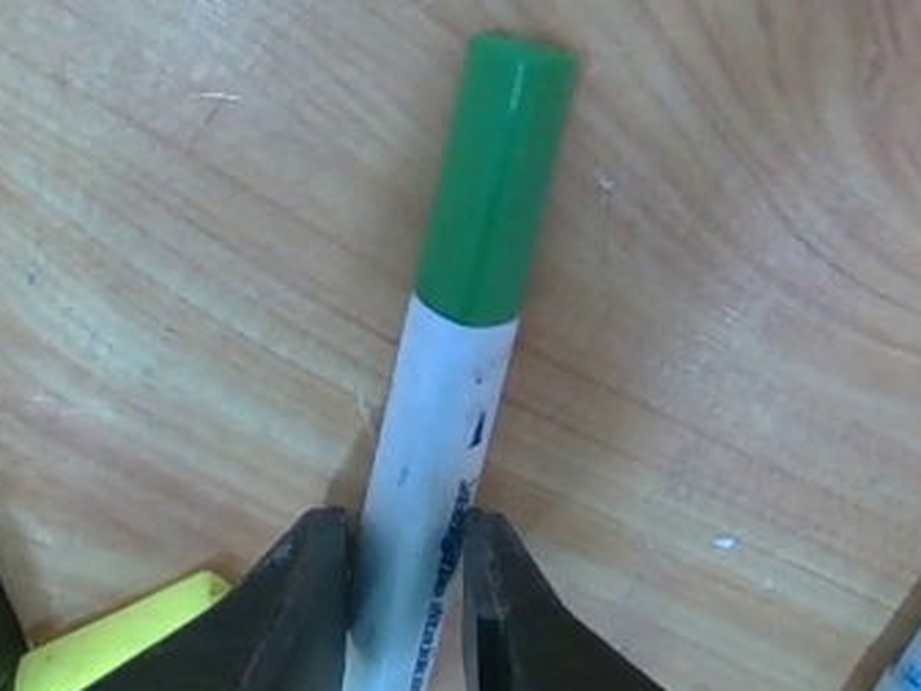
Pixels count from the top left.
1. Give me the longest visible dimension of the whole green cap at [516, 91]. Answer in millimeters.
Roughly 31 mm.
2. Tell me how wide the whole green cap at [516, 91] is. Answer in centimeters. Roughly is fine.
Roughly 1 cm.
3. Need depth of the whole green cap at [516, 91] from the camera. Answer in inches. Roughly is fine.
Roughly 5 in.
